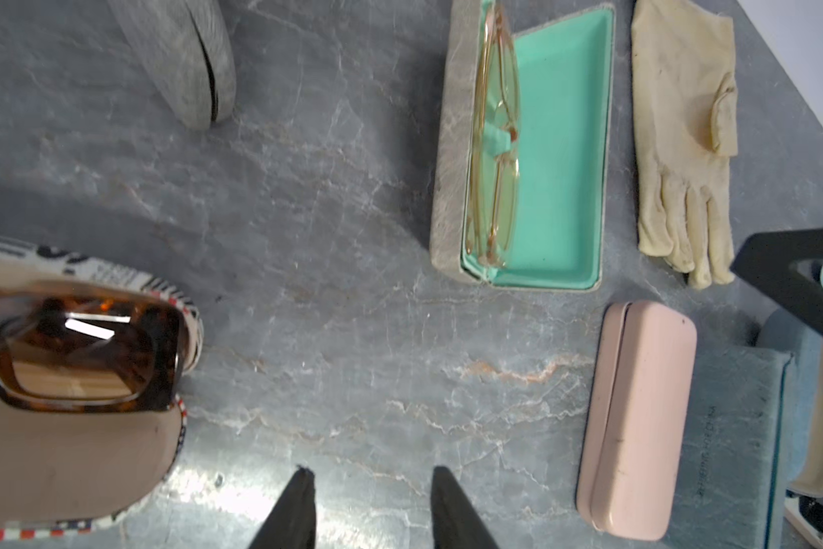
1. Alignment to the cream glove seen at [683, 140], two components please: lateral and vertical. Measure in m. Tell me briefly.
0.294 metres to the right and 0.068 metres up, roughly.
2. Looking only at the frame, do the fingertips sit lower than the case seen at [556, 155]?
Yes.
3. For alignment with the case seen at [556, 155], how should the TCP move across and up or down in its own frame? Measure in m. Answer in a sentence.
To center the case seen at [556, 155] on the tool axis, the gripper moves 0.114 metres to the right and 0.067 metres up.
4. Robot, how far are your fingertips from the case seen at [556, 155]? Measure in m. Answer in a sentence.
The gap is 0.200 metres.
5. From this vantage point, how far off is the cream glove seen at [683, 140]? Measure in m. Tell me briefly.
0.308 metres.
